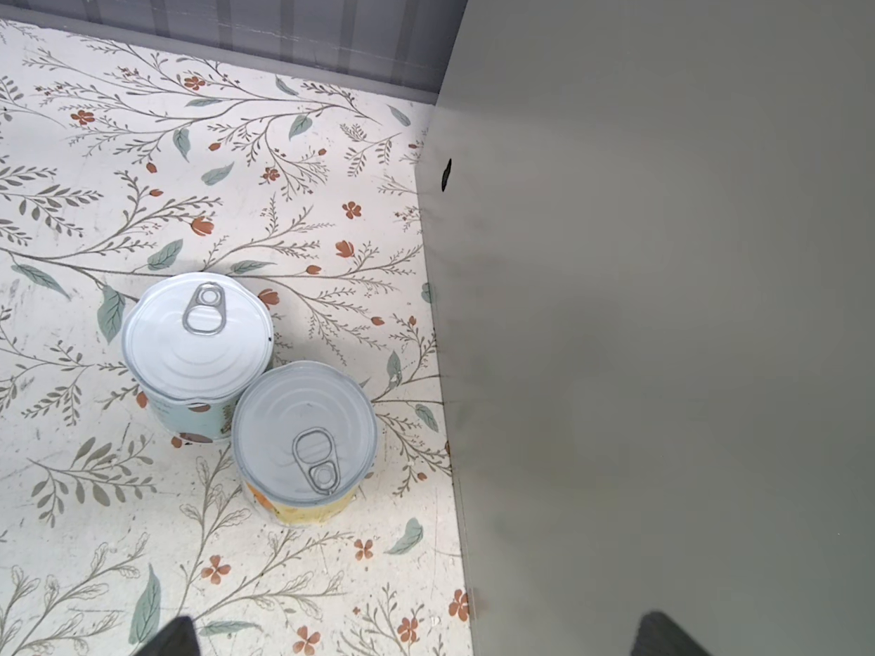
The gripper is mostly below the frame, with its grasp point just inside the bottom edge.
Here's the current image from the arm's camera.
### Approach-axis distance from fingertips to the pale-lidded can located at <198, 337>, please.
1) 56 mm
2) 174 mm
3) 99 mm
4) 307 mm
2) 174 mm

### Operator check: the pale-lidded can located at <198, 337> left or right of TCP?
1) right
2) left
2) left

